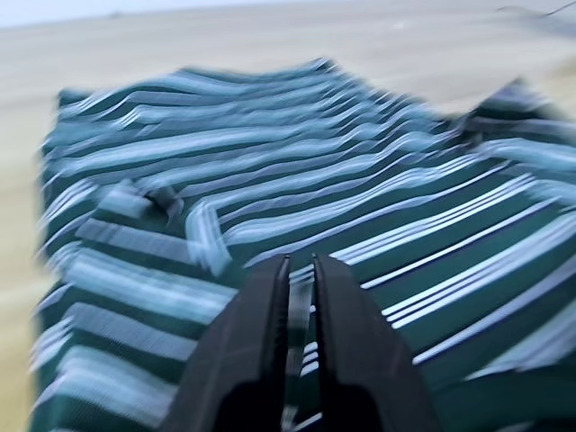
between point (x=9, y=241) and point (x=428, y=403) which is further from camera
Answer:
point (x=9, y=241)
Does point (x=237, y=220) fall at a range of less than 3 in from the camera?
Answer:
nope
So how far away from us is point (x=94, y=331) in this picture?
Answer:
4.1 in
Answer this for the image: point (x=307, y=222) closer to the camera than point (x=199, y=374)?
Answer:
nope
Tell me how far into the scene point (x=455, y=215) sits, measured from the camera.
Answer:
6.5 in
